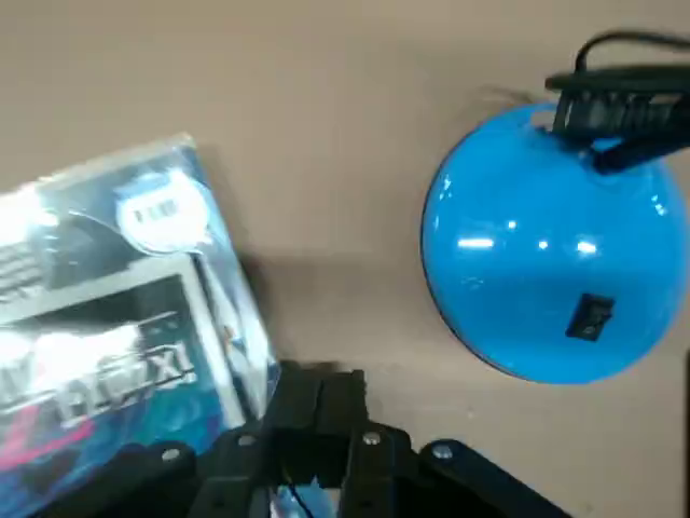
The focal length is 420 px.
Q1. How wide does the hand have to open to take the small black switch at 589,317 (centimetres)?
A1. 1.5 cm.

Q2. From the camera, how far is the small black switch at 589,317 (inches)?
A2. 7.3 in.

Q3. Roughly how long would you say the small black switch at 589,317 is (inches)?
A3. 0.8 in.

